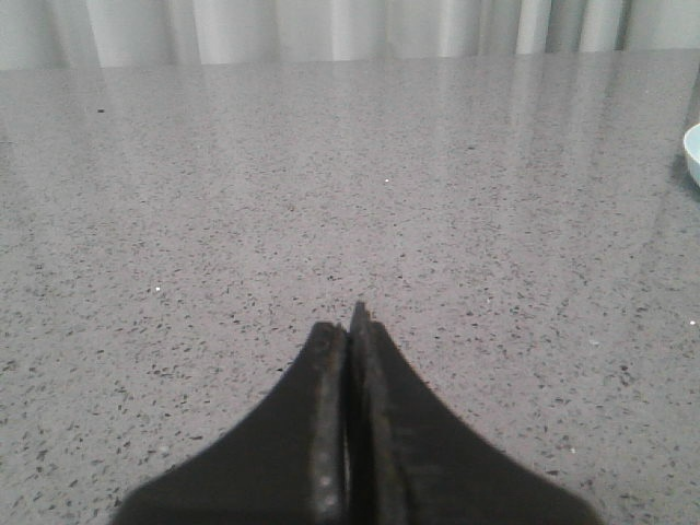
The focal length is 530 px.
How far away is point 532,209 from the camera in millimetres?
310

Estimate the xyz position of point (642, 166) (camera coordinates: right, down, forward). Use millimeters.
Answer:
(193, -47, 357)

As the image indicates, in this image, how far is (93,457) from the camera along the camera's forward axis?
0.562 feet

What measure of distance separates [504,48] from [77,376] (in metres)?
0.670

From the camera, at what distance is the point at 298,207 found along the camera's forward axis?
12.77 inches

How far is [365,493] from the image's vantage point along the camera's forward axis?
8.2cm

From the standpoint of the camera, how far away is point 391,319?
0.226 meters

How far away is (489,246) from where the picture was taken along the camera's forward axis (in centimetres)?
27.6

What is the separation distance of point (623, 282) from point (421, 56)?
0.545m

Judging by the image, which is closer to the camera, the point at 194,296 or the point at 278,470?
the point at 278,470

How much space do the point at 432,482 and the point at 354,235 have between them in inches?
9.06

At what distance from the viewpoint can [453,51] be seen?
0.703 meters

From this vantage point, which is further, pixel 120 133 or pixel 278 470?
pixel 120 133

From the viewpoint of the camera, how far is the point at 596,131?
42.1 centimetres

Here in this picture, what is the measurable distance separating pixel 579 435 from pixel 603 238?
0.136m

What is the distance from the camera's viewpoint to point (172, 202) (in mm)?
335

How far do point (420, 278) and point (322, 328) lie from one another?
14.3cm

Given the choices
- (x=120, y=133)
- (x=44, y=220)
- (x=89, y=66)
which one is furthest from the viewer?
(x=89, y=66)

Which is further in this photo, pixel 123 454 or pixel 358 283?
pixel 358 283

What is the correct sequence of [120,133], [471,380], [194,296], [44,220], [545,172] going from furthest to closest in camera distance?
[120,133]
[545,172]
[44,220]
[194,296]
[471,380]

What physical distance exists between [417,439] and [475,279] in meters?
0.183

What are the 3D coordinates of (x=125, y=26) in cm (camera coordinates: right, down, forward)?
(-29.1, -27.2, 69.6)

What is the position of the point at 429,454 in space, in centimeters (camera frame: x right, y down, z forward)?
(1.0, 2.8, 6.9)
